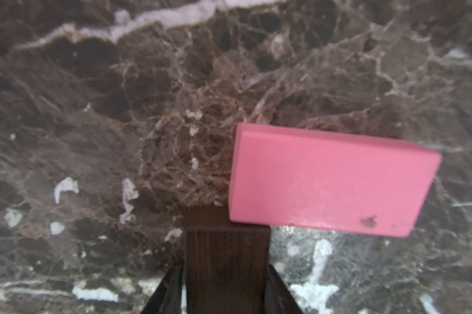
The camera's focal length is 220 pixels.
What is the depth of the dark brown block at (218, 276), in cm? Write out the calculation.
Real size ≈ 2.8 cm
Opposite edges: (185, 275), (264, 278)
Size in pixels = √((264 − 185)² + (278 − 275)²) = 79 px
Depth = focal length × real size / size in pixels = 220 × 2.8 / 79 = 7.8 cm
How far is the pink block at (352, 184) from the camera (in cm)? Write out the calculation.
Real size ≈ 6.1 cm
Opposite edges: (231, 171), (427, 192)
Size in pixels = √((427 − 231)² + (192 − 171)²) = 197 px
Depth = focal length × real size / size in pixels = 220 × 6.1 / 197 = 6.8 cm
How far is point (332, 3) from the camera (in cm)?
6.5
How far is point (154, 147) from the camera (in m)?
0.079
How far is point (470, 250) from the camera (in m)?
0.091
